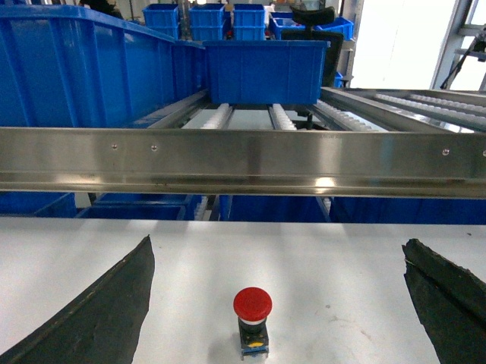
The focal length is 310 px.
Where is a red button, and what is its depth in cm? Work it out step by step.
Pixel: (252, 303)
Opposite edges: (233, 304), (271, 304)
Span in pixels = 271 − 233 = 38 px
Physical span ≈ 3.7 cm
Distance from the camera = focal length × physical span ÷ span in pixels = 310 × 3.7 ÷ 38 = 30.2 cm
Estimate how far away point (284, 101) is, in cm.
90.8
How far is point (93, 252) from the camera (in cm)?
45.8
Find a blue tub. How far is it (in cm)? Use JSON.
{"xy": [81, 67], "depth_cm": 40.0}
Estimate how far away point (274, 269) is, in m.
0.43
